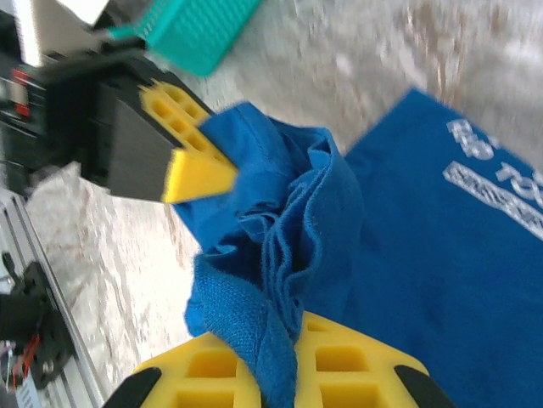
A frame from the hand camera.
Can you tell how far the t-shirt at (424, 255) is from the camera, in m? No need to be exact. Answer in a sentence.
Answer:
The range from the camera to the t-shirt at (424, 255) is 0.23 meters.
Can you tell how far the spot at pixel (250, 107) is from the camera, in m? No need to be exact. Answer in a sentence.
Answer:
The range from the camera to the spot at pixel (250, 107) is 0.18 meters.
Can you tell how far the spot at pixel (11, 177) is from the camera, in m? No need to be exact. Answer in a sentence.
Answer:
The range from the camera to the spot at pixel (11, 177) is 0.16 meters.
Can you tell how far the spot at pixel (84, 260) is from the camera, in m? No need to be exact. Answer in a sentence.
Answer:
The range from the camera to the spot at pixel (84, 260) is 0.47 meters.
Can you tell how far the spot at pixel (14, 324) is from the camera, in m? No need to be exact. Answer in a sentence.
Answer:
The range from the camera to the spot at pixel (14, 324) is 0.42 meters.
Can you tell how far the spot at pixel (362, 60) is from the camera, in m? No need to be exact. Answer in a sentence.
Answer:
The range from the camera to the spot at pixel (362, 60) is 0.34 meters.
